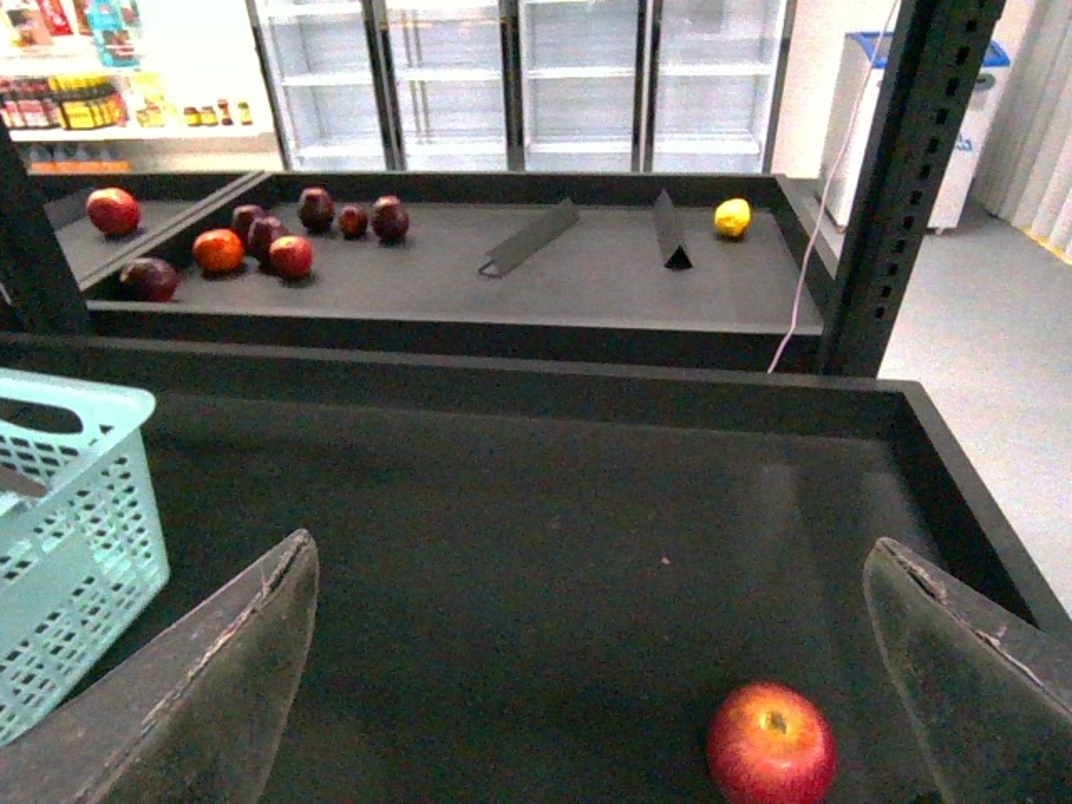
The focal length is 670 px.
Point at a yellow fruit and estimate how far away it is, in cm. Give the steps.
Location: (732, 216)
Endpoints: (732, 198), (732, 240)
Span in pixels = 240 - 198 = 42 px
Physical span ≈ 8.5 cm
Depth = focal length * physical span / span in pixels = 670 * 8.5 / 42 = 135.6 cm
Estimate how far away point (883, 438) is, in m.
0.770
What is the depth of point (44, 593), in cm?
46.5
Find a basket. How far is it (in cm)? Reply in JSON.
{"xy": [76, 505], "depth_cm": 47.0}
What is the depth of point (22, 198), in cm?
84.1
